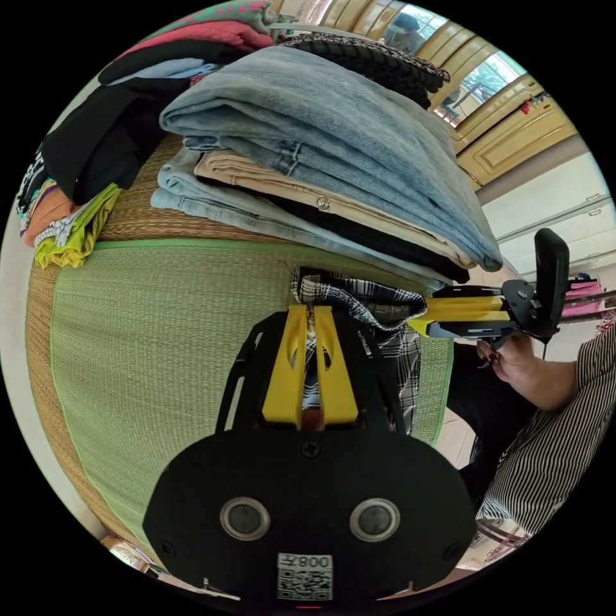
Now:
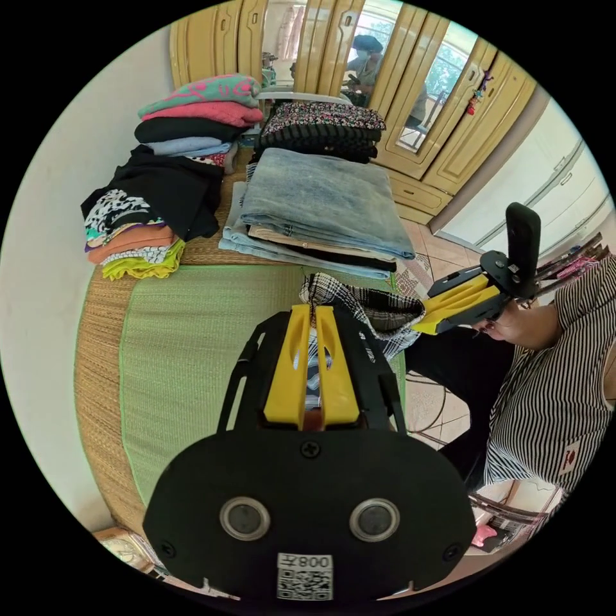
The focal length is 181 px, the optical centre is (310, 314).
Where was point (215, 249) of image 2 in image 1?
[148, 209]
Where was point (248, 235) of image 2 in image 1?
[197, 177]
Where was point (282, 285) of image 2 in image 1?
[261, 289]
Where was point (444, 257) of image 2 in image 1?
hidden
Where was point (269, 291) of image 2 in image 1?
[234, 301]
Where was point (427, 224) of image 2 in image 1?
hidden
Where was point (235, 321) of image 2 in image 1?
[168, 361]
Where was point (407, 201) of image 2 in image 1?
hidden
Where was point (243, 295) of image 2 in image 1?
[182, 306]
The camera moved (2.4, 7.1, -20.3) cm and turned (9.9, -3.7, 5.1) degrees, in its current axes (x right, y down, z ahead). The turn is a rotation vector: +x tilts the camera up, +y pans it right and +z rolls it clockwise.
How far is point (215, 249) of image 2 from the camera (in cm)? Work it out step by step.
In image 1: (148, 209)
Lens distortion: too large to triangulate
Depth: about 38.6 cm
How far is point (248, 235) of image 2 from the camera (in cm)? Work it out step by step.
In image 1: (197, 177)
Lens distortion: too large to triangulate
Depth: about 35.2 cm
